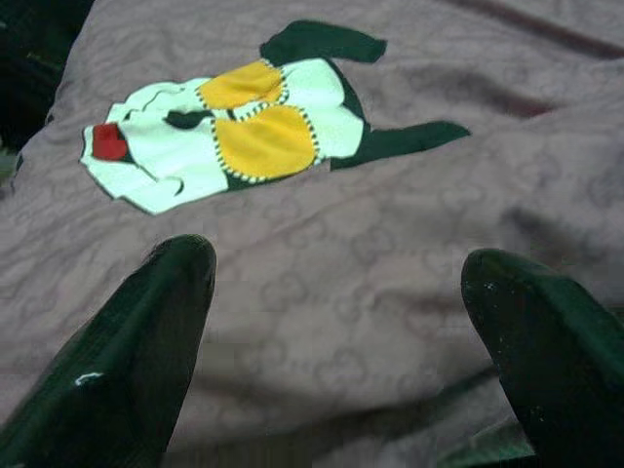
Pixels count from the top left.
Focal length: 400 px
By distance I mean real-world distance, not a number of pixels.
Measured point to point, the spot at 485,335 and the spot at 331,376 are 6.1 cm apart.
The scene depth at the spot at 350,25 is 35.6 cm.
The spot at 375,453 lies at roughly 15.2 cm from the camera.
The spot at 245,94 is at a depth of 29.0 cm.
From where the picture was taken, the spot at 485,335 is about 9.2 cm away.
